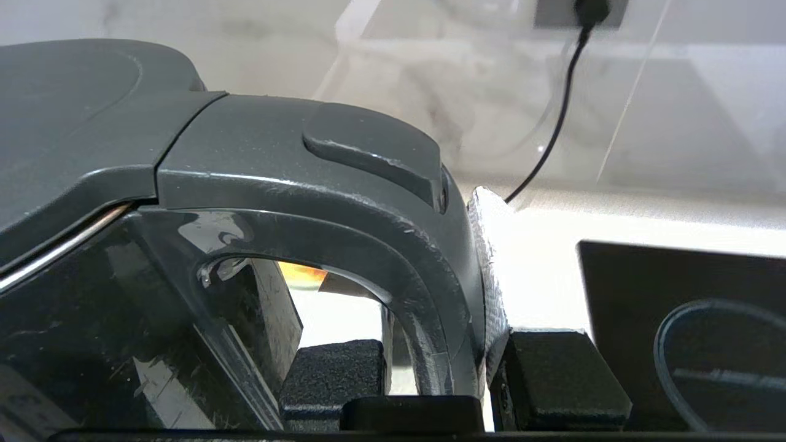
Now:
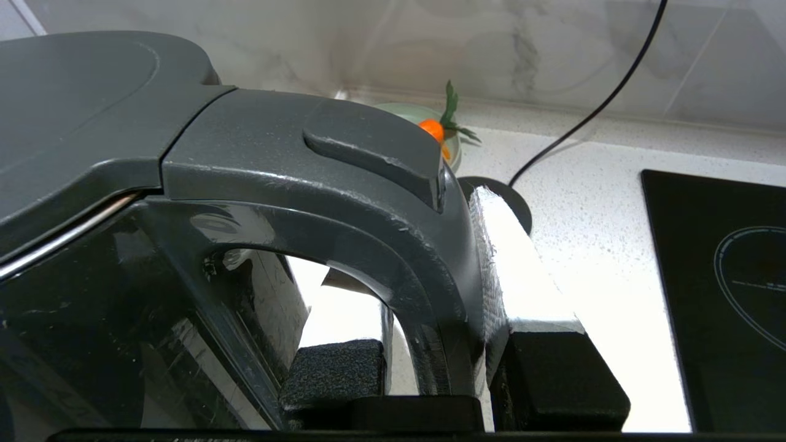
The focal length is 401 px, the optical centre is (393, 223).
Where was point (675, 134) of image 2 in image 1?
[611, 199]
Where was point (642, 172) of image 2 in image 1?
[580, 243]
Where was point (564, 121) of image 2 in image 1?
[497, 191]
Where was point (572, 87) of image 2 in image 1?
[499, 159]
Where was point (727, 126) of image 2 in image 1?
[662, 189]
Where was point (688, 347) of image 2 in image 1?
out of view
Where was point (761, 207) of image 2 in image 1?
[703, 277]
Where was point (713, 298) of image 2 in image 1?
[654, 393]
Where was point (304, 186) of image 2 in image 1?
moved
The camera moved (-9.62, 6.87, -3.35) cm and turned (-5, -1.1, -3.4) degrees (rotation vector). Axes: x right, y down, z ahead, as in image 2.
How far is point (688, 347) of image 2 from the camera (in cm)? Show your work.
Same point in image 1: out of view, so can't triangulate
Depth ≈ 41.2 cm
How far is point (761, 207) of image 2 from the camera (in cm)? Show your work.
Same point in image 1: (703, 277)
Lens distortion: small
Corrected for the turn = (703, 277) rotated by (5, 1.1, 3.4) degrees = (710, 261)
Disparity in y = 261 − 207 = 54 px
Pixels from centre = 261 − 223 = 38 px
Depth = (focal length × move down − pixels from centre × move ahead) / disparity = (401 × 6.87 − 38 × (-3.35)) / 54 = (2754.87 − (-127.3)) / 54 = 2882.17 / 54 = 53.4 cm
